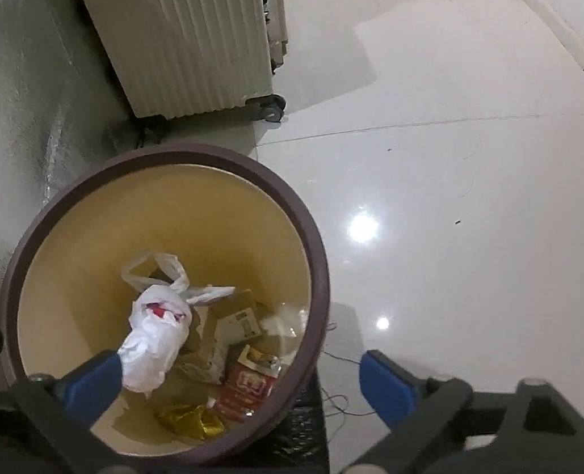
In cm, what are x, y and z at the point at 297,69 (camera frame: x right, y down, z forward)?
(2.3, -46.0, 110.1)

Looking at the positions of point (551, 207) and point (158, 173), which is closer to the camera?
point (158, 173)

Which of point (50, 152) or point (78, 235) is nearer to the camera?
point (78, 235)

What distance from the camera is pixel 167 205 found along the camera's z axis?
36.4 centimetres

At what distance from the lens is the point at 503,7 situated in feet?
4.178

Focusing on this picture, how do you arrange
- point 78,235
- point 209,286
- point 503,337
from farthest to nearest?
point 503,337 > point 209,286 > point 78,235

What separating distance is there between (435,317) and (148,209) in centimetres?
59.2

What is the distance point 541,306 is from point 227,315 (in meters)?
0.665

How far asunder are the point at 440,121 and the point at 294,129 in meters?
0.368

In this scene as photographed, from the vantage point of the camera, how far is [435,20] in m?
1.213

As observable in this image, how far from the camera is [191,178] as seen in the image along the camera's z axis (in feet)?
1.117

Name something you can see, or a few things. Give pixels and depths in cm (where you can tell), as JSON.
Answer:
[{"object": "red packet", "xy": [250, 382]}, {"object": "knotted white plastic bag", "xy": [156, 337], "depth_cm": 33.4}, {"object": "cream hard-shell suitcase", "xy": [184, 17], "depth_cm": 72.7}, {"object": "gold wrapper", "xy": [190, 419], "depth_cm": 43.5}]

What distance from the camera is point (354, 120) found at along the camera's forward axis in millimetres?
1002

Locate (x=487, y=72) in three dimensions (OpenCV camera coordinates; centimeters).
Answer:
(58.4, -48.2, 108.4)

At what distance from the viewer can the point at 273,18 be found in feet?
3.178

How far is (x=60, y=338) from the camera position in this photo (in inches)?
12.28

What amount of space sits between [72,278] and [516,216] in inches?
34.34

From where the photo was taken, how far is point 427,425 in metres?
0.072
